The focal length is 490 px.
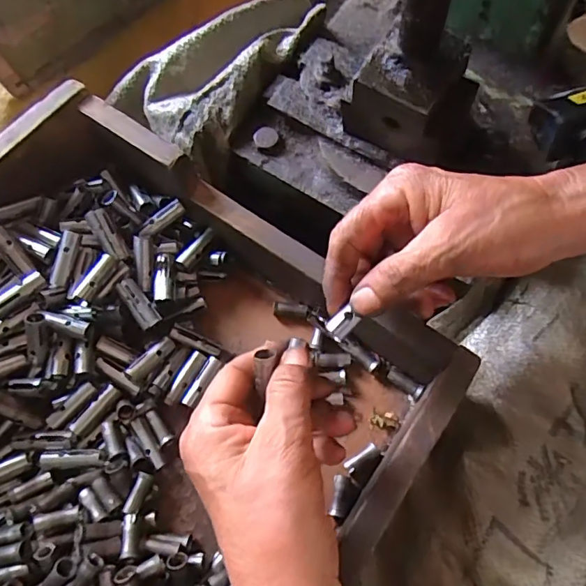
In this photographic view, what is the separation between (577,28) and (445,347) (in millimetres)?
556

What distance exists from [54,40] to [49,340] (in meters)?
0.305

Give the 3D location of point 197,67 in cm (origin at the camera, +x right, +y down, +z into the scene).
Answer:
(-7.6, -18.1, 39.7)

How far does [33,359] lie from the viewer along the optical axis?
12.77 inches

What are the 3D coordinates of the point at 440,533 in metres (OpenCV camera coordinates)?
(0.093, 0.151, 0.310)

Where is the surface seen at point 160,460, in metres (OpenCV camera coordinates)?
(-0.086, 0.108, 0.320)

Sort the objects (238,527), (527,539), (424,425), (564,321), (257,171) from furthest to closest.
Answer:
(257,171), (564,321), (527,539), (424,425), (238,527)

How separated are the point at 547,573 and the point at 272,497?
0.205 meters

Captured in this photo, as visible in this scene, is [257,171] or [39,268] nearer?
[39,268]

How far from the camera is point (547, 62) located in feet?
1.240

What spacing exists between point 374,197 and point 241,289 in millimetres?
151

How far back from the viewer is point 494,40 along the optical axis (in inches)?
14.82

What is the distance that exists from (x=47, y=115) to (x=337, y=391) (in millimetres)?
271

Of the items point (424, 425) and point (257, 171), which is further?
point (257, 171)

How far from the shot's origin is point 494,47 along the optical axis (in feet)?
1.241

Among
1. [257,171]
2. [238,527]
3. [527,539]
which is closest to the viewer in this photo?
[238,527]

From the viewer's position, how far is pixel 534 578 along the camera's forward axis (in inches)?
11.56

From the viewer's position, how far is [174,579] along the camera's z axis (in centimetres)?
28.9

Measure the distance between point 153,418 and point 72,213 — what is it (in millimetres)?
153

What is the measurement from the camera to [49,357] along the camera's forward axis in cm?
32.3

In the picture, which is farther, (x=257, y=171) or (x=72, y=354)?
(x=257, y=171)

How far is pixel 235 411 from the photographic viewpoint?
0.789ft

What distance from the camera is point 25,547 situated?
27.5 centimetres
